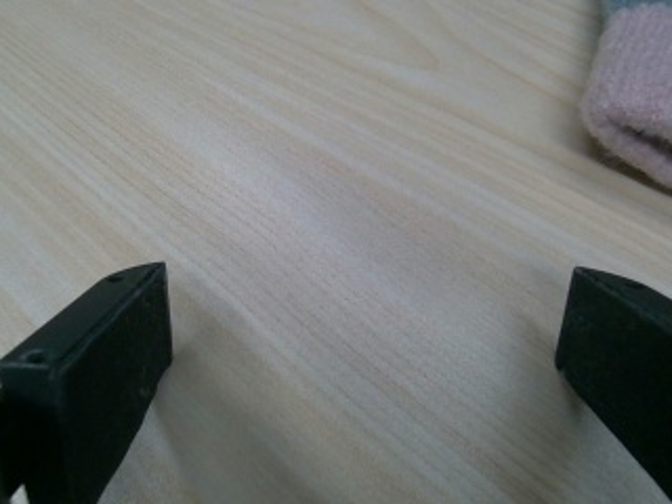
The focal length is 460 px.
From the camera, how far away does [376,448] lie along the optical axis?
92mm

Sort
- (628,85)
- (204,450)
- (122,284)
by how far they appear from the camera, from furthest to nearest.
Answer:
1. (628,85)
2. (204,450)
3. (122,284)

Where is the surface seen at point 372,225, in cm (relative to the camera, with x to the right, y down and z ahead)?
(0.9, -0.7, 11.7)

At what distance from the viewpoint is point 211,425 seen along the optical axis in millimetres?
93

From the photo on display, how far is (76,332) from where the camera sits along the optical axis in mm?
56

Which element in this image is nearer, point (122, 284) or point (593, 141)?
point (122, 284)

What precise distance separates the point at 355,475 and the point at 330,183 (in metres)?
0.07

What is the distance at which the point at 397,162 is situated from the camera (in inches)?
4.98

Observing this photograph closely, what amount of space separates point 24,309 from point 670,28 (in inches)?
7.06

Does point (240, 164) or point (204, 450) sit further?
point (240, 164)

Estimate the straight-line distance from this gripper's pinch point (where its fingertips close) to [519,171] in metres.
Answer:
0.06

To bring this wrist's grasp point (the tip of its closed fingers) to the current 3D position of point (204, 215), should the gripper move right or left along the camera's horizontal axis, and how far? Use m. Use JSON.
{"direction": "left", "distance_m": 0.038}

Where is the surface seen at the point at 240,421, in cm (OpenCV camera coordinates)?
(-2.0, 3.5, 9.3)

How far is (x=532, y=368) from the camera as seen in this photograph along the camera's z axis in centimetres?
10.1

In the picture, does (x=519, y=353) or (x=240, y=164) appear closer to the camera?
(x=519, y=353)

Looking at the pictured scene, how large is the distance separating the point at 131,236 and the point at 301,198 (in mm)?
44

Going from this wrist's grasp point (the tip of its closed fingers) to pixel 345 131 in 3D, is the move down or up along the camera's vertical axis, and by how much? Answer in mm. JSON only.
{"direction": "up", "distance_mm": 41}

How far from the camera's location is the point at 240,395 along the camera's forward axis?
0.10 metres

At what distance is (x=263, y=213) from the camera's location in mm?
117

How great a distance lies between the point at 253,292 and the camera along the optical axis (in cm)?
10.7

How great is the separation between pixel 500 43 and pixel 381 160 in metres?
0.07

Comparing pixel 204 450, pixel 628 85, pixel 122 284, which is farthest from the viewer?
pixel 628 85

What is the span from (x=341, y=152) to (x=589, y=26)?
0.10 m

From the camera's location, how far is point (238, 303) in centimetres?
10.5

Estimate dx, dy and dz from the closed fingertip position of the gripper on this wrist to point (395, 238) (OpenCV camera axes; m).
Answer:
(0.010, -0.010, 0.002)

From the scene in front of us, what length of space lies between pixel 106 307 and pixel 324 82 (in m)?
0.10

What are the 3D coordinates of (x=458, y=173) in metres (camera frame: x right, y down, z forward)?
(0.033, -0.021, 0.125)
